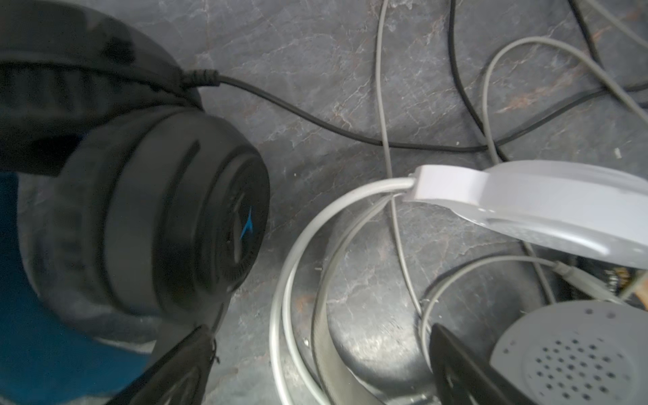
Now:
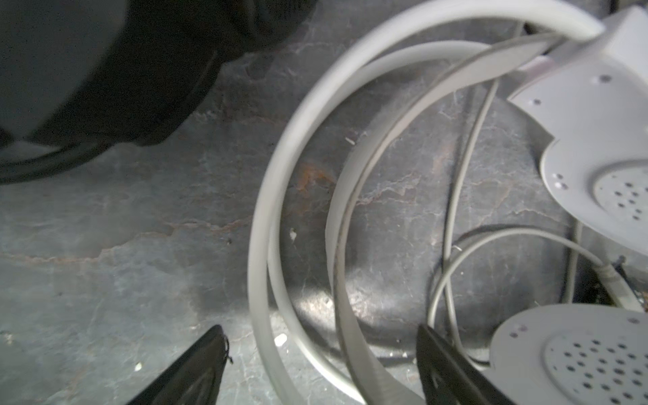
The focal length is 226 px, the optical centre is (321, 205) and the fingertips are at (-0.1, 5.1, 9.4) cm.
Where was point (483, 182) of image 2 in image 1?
[423, 246]
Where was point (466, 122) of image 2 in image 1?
[389, 216]
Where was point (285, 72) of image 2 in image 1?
[266, 252]
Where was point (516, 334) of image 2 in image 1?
[507, 350]
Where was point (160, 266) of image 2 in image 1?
[238, 394]
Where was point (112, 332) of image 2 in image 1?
out of view
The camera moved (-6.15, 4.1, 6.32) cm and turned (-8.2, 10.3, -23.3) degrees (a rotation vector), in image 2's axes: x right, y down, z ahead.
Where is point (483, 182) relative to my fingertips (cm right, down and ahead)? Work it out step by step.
Same point in image 1: (423, 246)
Lens distortion: small
With the camera's turn undone = (423, 246) rotated by (8.2, -10.3, 23.3) degrees = (360, 239)
Shift in x = 360 - 483 = -123 px
Pixels from centre = 360 - 321 = 39 px
Depth = (focal length * move right - pixels from centre * move ahead) / shift = (226 * (-6.15) - 39 * 6.32) / (-123) = (-1389.9 - 246.48) / (-123) = -1636.38 / (-123) = 13.3 cm
Right of the camera = (x - centre x) * depth / focal length = (483 - 321) * 13.3 / 226 = 9.5 cm
Down from the camera = (y - centre y) * depth / focal length = (182 - 205) * 13.3 / 226 = -1.4 cm
From the fingertips = (right, down, depth) - fingertips = (9.5, -1.4, 13.3) - (-0.1, 5.1, 9.4) = (9.6, -6.5, 3.9) cm
Between the fingers? no
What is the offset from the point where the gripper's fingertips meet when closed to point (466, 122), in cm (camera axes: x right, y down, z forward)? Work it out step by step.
Same point in image 1: (389, 216)
Lens distortion: small
With the camera's turn undone = (389, 216) rotated by (8.2, -10.3, 23.3) degrees = (344, 202)
Shift in x = 344 - 466 = -122 px
Pixels from centre = 344 - 321 = 23 px
Depth = (focal length * move right - pixels from centre * move ahead) / shift = (226 * (-6.15) - 23 * 6.32) / (-122) = (-1389.9 - 145.36) / (-122) = -1535.26 / (-122) = 12.6 cm
Right of the camera: about 8.1 cm
Down from the camera: about -4.4 cm
From the fingertips = (right, down, depth) - fingertips = (8.1, -4.4, 12.6) - (-0.1, 5.1, 9.4) = (8.2, -9.5, 3.2) cm
Between the fingers? no
